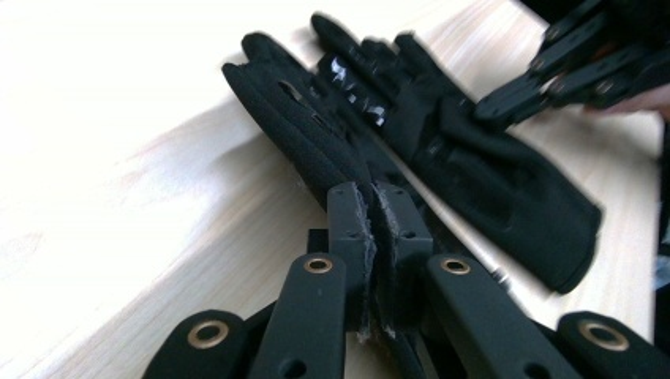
**Please tell me the depth of pixel (x=410, y=73) as seen from the camera. Answer in cm. Return JSON.**
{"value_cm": 23.3}

**I'm trying to tell which is farther from the camera, pixel (x=504, y=116) or pixel (x=210, y=215). Return JSON.**
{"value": "pixel (x=504, y=116)"}

**What's the camera's distance to pixel (x=165, y=70) (cm)? Return JSON.**
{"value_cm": 17.3}

**Distance from pixel (x=604, y=81) to pixel (x=504, y=116) (cm)? Return JSON.**
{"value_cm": 5.3}

**Can you tell how far pixel (x=424, y=63) is from the camera (cm)? Return JSON.**
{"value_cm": 23.7}

**How far is pixel (x=402, y=95) from where the picture was taken (cm)? Return JSON.**
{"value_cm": 21.7}

**Distance of pixel (x=604, y=81) from the lens (cm)? Return JSON.**
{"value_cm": 19.2}

